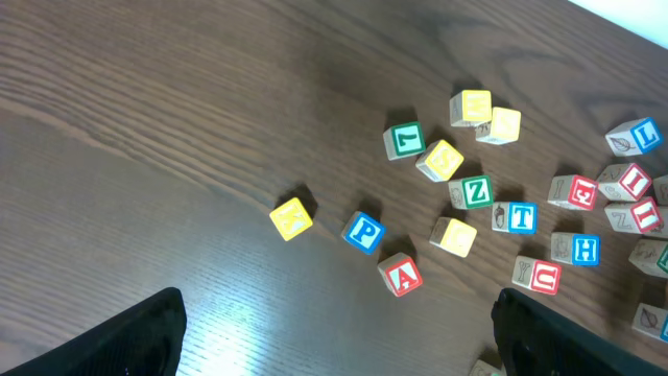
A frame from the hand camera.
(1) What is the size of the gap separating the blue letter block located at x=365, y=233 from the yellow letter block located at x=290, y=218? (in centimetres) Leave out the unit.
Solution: 3.2
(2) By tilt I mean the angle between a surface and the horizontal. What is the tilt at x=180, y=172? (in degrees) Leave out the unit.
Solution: 0
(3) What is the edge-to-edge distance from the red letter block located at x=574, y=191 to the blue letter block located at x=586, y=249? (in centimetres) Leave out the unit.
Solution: 2.6
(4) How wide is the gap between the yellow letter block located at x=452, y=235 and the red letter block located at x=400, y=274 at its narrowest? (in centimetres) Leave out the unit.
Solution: 2.9
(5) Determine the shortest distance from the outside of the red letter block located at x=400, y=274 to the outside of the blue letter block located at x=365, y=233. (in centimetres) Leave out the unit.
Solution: 2.0
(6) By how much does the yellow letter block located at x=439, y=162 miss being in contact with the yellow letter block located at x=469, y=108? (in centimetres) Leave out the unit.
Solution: 2.9
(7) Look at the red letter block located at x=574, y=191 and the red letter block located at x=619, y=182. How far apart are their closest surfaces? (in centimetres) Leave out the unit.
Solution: 2.3
